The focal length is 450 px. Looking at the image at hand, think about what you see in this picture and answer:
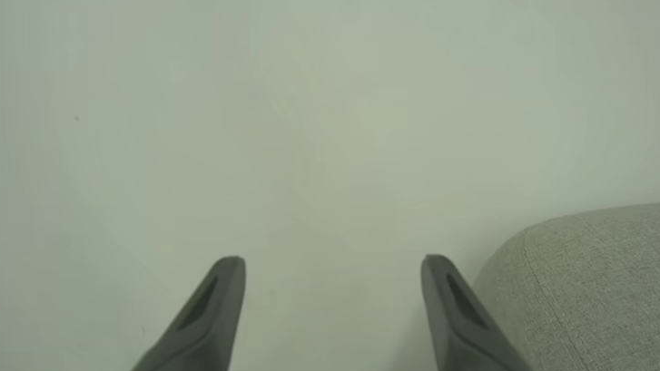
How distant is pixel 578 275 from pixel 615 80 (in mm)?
177

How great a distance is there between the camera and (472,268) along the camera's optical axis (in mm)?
439

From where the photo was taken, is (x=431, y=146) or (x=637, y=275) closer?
(x=637, y=275)

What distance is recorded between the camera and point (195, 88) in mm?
399

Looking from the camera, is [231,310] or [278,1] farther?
[278,1]

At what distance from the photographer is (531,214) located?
410mm

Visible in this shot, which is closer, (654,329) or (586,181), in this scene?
(654,329)

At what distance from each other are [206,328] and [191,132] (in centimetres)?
35.2

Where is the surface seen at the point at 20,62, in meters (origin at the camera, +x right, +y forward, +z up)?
(-0.266, 0.405, 0.105)

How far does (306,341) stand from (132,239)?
22.1 cm

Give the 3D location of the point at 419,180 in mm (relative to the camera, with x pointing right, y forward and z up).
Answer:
(82, 409, 5)

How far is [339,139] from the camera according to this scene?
40.2cm

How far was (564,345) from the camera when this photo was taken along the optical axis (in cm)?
23.8

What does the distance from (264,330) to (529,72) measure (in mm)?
376

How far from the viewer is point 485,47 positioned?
36.0cm

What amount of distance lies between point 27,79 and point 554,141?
1.509ft

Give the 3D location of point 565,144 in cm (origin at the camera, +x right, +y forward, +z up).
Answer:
(20.3, 38.2, 3.5)

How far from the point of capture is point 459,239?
42.8 cm

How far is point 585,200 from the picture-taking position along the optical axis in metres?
0.399

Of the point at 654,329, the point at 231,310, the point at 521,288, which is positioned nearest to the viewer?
the point at 231,310

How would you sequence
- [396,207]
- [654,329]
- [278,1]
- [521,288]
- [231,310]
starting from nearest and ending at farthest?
[231,310]
[654,329]
[521,288]
[278,1]
[396,207]

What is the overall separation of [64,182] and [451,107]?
374 millimetres

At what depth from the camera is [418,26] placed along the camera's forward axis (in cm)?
36.0
